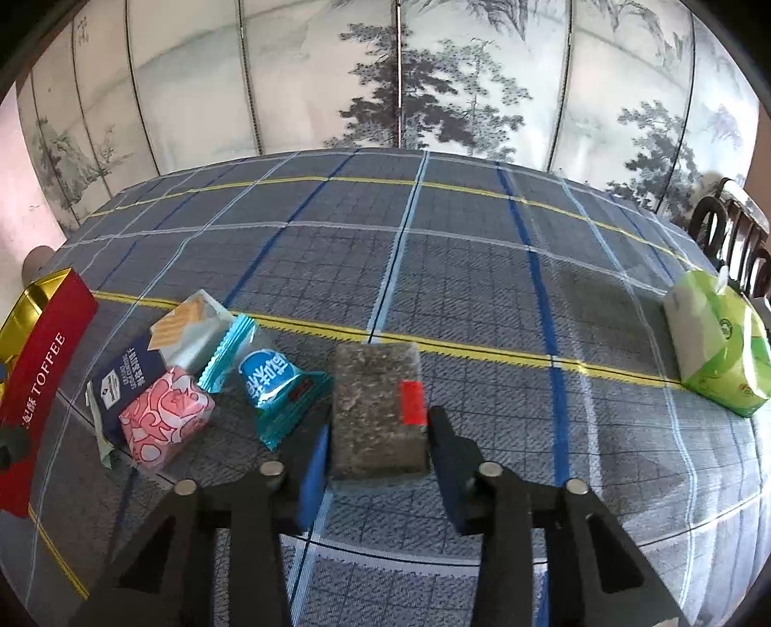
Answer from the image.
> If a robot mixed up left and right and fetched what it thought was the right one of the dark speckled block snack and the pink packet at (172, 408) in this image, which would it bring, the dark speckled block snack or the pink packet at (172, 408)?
the pink packet
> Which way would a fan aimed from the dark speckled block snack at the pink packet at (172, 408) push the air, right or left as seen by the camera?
left
